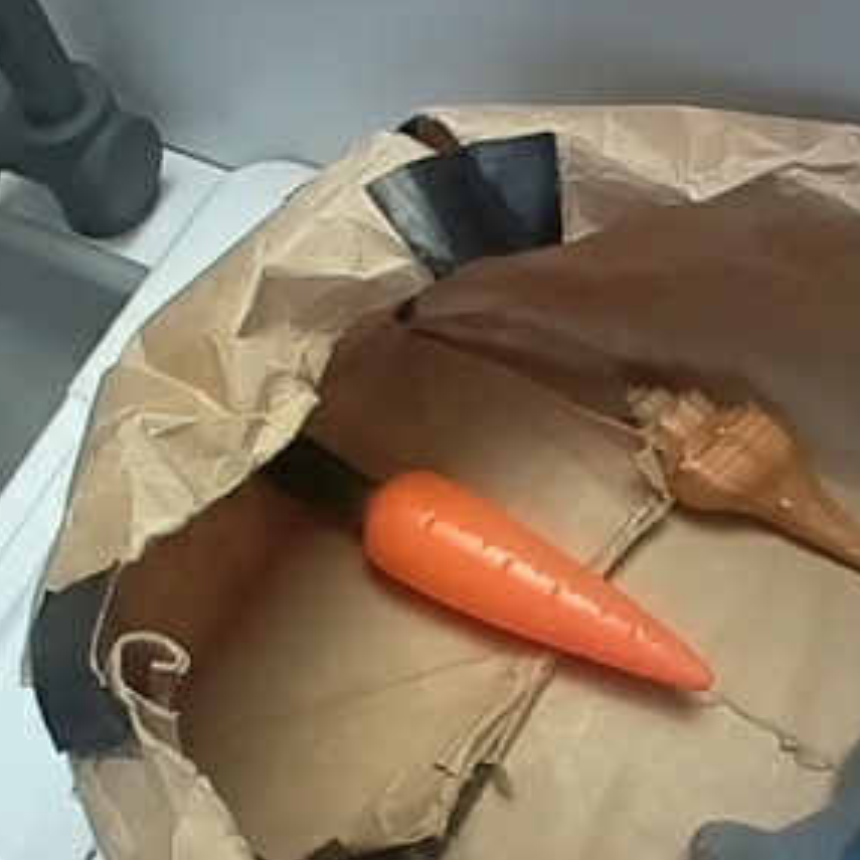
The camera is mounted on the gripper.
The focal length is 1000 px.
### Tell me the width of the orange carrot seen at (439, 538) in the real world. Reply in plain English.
About 23 mm, judging by the image.

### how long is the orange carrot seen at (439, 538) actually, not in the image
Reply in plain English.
close to 93 mm

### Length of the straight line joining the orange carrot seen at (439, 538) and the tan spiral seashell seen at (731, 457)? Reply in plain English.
77 mm

